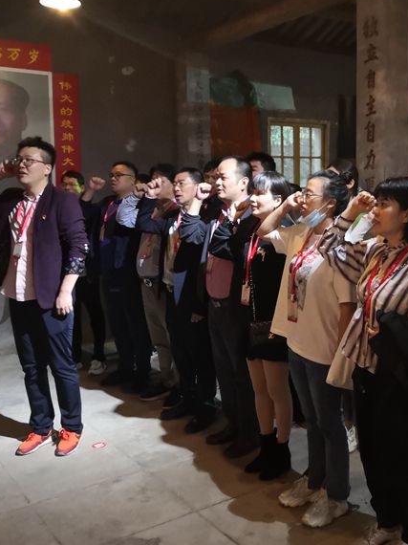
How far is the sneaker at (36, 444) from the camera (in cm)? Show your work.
Edge pixels: (15, 452), (52, 431)
Actual span across the view ≈ 25.6 cm
Span in pixels = √((52 − 15)² + (452 − 431)²) = 43 px
Focal length ≈ 600 px
Distance = focal length × actual span / span in pixels = 600 × 25.6 / 43 = 357.2 cm
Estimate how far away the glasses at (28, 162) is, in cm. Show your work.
Edge pixels: (8, 162), (45, 163)
Actual span across the view ≈ 21.4 cm
Span in pixels = √((45 − 8)² + (163 − 162)²) = 37 px
Distance = focal length × actual span / span in pixels = 600 × 21.4 / 37 = 347.0 cm
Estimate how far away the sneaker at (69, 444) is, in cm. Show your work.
Edge pixels: (63, 428), (63, 456)
Actual span across the view ≈ 16.9 cm
Span in pixels = 456 − 428 = 28 px
Distance = focal length × actual span / span in pixels = 600 × 16.9 / 28 = 362.1 cm
